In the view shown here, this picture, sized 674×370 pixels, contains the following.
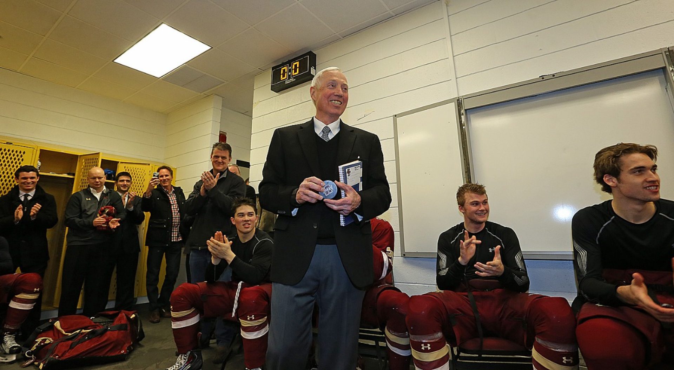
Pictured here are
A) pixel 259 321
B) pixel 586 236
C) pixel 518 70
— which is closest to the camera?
pixel 586 236

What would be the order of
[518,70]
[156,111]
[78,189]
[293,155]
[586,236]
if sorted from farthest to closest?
1. [156,111]
2. [78,189]
3. [518,70]
4. [586,236]
5. [293,155]

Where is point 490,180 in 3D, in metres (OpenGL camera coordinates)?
(1.16, 0.04, -2.28)

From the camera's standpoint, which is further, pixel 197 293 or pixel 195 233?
pixel 195 233

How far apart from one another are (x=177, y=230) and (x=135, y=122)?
2.37 meters

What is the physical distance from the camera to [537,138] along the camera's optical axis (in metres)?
2.13

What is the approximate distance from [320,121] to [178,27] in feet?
8.98

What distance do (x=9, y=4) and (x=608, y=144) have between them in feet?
16.3

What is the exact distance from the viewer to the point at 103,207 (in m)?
3.22

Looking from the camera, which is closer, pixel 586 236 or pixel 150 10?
pixel 586 236

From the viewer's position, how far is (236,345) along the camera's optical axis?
2471 millimetres

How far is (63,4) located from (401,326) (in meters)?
3.90

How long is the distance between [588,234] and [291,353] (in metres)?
1.44

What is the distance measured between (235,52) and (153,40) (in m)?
0.85

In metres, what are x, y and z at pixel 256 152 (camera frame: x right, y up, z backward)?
(-1.00, 0.41, -3.74)

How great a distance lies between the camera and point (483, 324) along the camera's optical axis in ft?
4.95

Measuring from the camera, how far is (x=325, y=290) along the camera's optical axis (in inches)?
42.1

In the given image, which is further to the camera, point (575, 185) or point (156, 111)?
point (156, 111)

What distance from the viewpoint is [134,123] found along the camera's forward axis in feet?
15.8

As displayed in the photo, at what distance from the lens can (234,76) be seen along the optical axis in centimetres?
398

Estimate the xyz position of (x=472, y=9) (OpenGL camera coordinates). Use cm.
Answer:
(113, 147, -254)

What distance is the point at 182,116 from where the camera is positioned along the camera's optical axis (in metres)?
4.88

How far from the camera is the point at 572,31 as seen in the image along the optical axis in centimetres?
211
